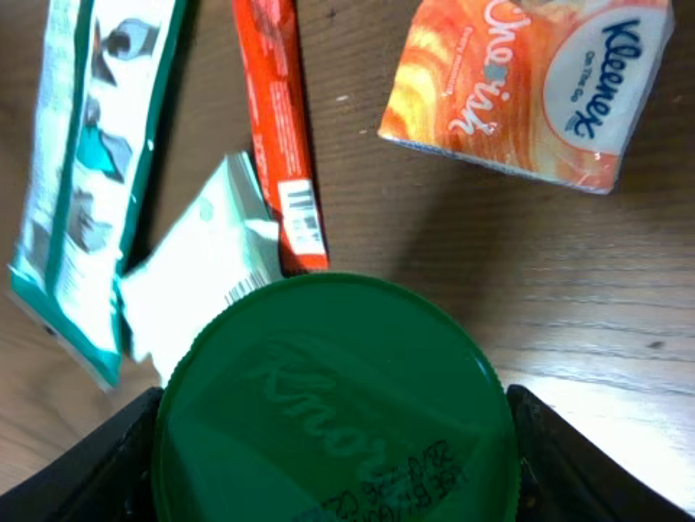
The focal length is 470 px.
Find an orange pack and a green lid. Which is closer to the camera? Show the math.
Orange pack: pixel (524, 80), depth ≈ 13.1 cm
Green lid: pixel (338, 421), depth ≈ 7.3 cm
Compare the depths: 7.3 < 13.1
Closer: green lid
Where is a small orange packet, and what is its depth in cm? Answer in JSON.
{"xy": [275, 55], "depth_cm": 19.9}
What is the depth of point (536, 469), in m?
0.067
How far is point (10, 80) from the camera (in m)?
0.345
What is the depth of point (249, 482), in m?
0.068
